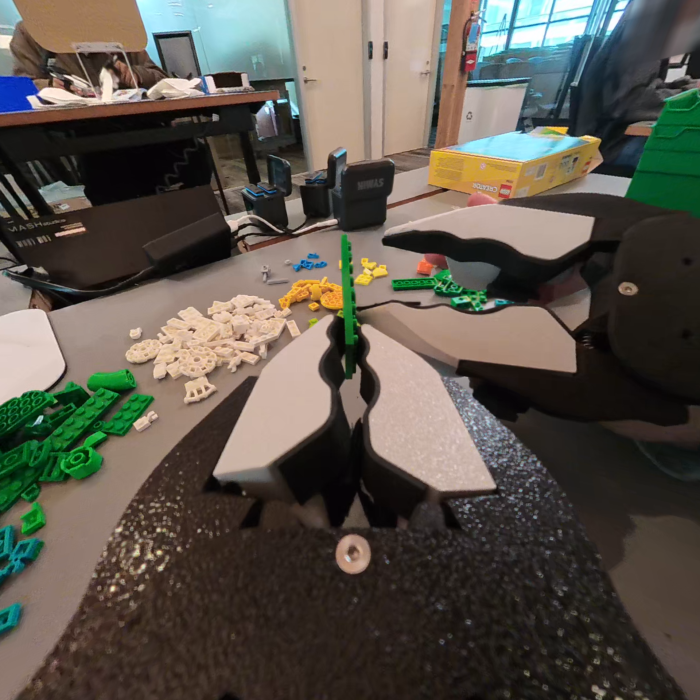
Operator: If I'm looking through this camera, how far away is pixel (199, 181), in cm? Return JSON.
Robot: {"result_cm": 140.0}
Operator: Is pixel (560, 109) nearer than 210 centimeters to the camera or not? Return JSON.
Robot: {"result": false}
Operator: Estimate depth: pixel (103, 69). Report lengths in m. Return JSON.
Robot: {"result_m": 1.141}
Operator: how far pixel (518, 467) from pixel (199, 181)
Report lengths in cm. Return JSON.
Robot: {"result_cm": 174.3}
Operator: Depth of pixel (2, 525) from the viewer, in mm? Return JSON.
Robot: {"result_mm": 158}
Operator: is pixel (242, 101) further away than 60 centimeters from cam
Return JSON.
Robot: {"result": true}
